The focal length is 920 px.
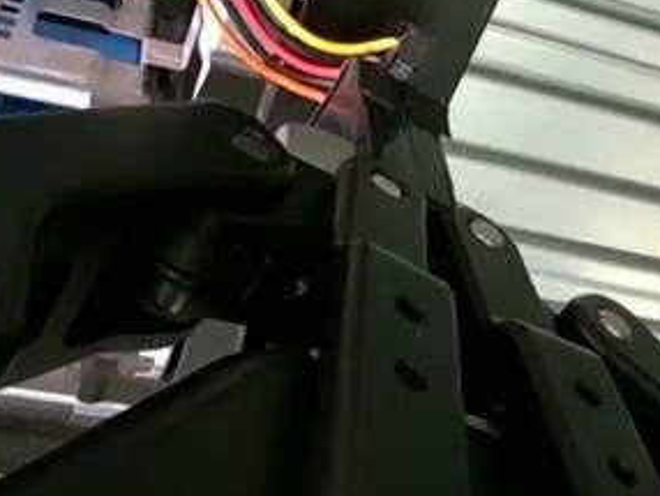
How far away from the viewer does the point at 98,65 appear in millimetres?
220

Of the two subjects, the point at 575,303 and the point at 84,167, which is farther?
the point at 575,303

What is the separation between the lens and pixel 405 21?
174 millimetres

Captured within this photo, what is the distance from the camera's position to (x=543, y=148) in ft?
1.368

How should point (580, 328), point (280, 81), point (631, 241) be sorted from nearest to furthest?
point (580, 328)
point (280, 81)
point (631, 241)

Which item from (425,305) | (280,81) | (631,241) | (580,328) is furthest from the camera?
(631,241)

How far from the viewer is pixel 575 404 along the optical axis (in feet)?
0.311

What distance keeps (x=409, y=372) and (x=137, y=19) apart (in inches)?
7.34

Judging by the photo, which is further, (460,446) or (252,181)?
(252,181)

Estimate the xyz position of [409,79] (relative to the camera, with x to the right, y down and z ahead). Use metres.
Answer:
(0.015, -0.032, 0.170)

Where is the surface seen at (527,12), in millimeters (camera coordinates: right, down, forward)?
(81, -97, 370)

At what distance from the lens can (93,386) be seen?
0.769 ft

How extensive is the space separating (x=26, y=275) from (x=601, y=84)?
35.9 centimetres

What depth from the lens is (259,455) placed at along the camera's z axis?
0.079 meters

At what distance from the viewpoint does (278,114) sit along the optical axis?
18.2 centimetres

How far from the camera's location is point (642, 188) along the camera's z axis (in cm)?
43.9

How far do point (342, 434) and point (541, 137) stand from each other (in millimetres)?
356

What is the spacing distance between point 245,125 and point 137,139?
0.020m

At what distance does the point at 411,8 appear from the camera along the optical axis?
17.2 cm

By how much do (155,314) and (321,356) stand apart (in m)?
0.031

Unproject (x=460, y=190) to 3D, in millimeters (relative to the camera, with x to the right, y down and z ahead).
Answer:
(61, -27, 428)

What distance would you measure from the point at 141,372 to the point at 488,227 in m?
0.131

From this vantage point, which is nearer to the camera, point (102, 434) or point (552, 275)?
point (102, 434)
